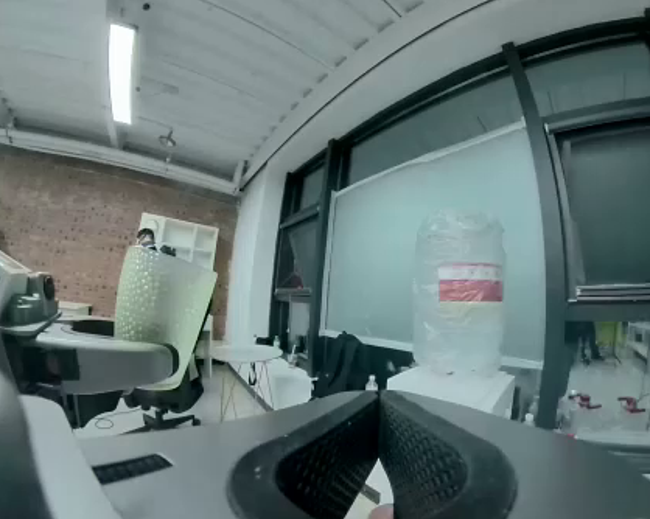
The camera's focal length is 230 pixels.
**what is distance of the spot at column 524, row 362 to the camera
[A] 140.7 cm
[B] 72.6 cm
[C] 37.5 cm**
[B] 72.6 cm

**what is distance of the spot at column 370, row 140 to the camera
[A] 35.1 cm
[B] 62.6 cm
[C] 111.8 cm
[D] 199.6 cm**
[D] 199.6 cm

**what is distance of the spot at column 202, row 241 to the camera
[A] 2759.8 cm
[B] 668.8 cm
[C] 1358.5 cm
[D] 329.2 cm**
[D] 329.2 cm

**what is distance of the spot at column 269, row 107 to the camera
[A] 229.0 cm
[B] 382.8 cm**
[A] 229.0 cm

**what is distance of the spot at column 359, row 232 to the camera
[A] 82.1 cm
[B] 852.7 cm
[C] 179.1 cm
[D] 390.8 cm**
[C] 179.1 cm

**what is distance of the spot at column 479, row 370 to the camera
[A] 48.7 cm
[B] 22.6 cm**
[A] 48.7 cm

